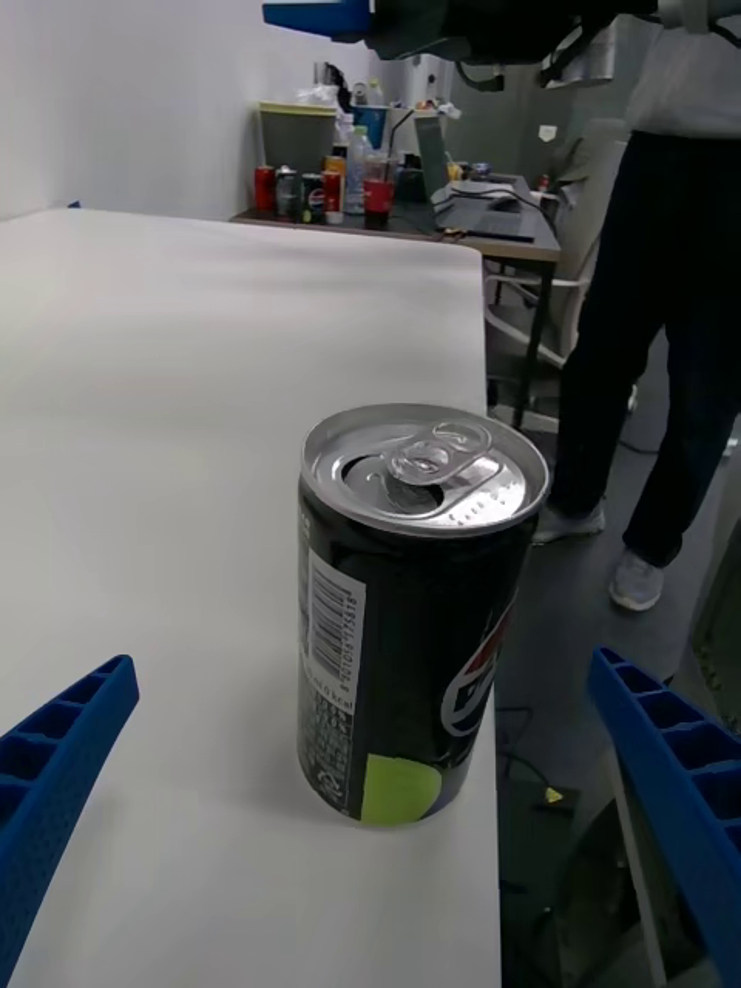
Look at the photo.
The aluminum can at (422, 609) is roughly 1.9 in across.
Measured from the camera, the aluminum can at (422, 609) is 4.7 in away.
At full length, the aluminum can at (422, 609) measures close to 4.4 in.
